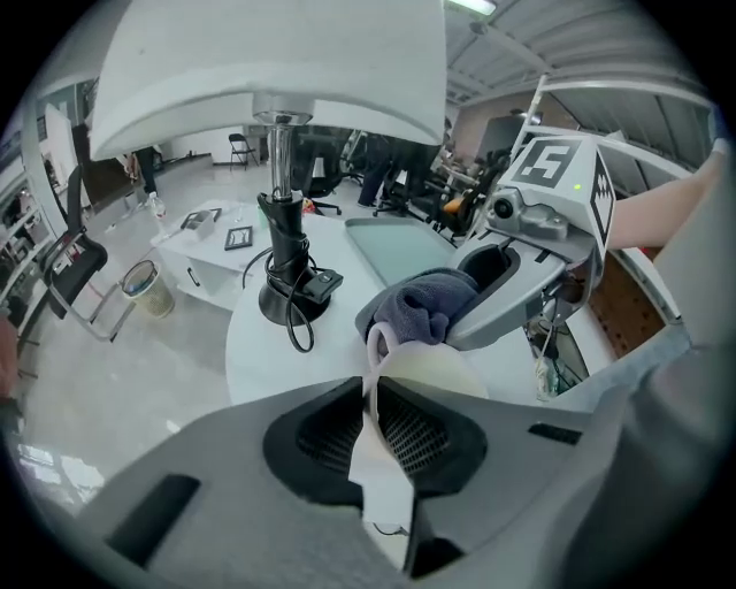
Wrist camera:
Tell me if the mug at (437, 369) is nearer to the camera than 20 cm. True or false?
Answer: True.
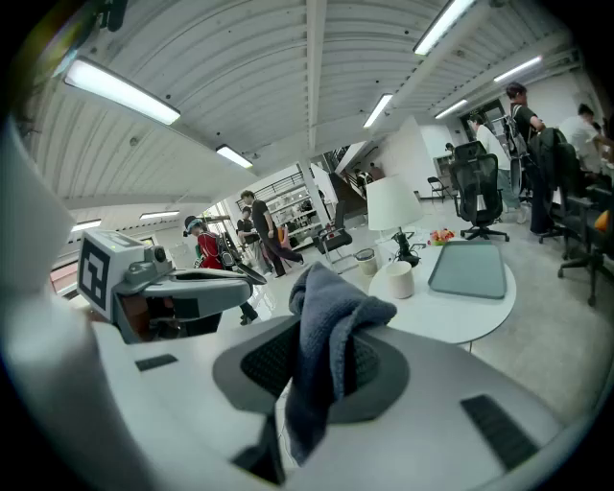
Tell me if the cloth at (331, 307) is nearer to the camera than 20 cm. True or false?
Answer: True.
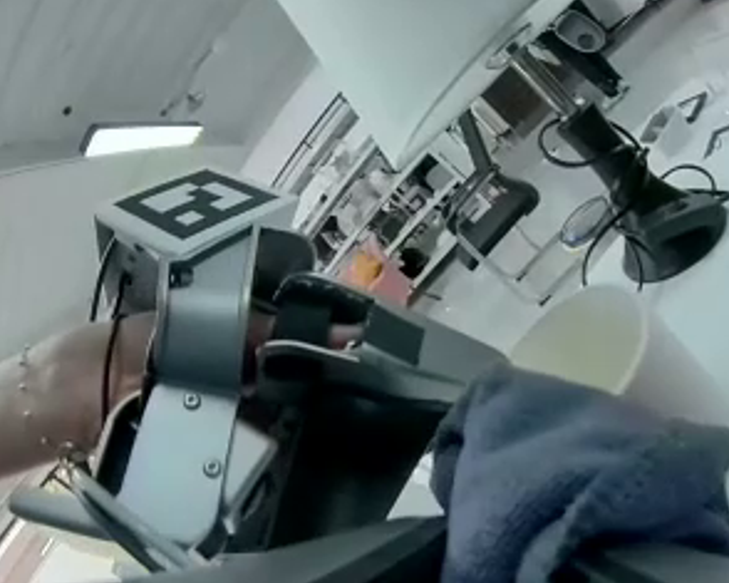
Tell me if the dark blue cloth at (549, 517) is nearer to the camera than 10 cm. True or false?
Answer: True.
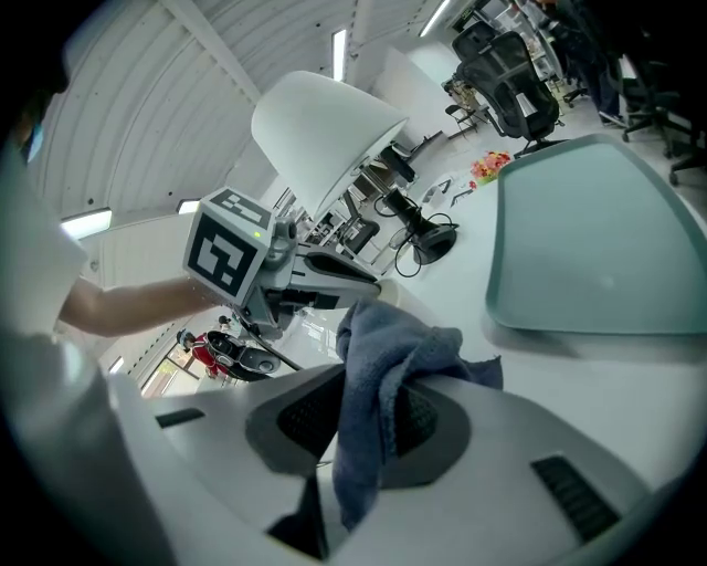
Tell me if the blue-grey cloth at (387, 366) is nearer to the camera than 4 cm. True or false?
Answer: False.
